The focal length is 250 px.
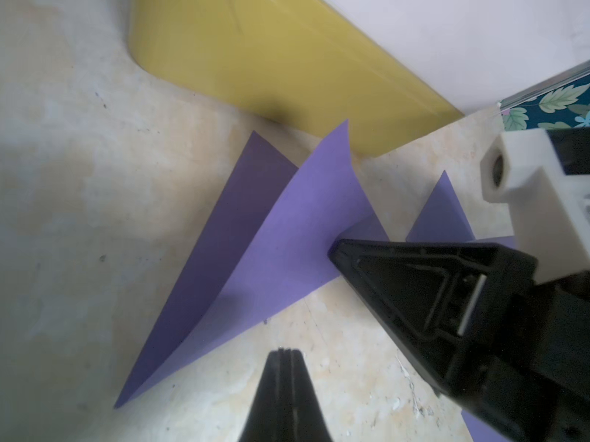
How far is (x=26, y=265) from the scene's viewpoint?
0.089 meters

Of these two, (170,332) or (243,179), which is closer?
(170,332)

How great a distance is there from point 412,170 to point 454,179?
0.378 feet

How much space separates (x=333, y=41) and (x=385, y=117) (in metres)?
0.072

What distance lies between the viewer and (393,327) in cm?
10.8

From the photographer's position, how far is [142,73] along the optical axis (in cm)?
12.4

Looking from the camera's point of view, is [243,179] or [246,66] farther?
[243,179]

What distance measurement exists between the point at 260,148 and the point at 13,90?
109 mm

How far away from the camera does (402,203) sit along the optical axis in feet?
0.829

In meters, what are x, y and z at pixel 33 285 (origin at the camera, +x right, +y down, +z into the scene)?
(-0.097, 0.022, 0.089)

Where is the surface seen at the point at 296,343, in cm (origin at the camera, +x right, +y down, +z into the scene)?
(0.1, 7.0, 15.0)

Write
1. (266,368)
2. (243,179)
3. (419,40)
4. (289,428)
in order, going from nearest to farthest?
(289,428), (266,368), (419,40), (243,179)

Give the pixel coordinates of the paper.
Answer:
[291,249]

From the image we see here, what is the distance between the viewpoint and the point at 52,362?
88 mm

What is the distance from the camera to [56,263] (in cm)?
9.4

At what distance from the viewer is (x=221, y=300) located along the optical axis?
125 millimetres

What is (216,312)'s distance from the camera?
4.85 inches

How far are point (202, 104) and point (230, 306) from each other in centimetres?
10.6
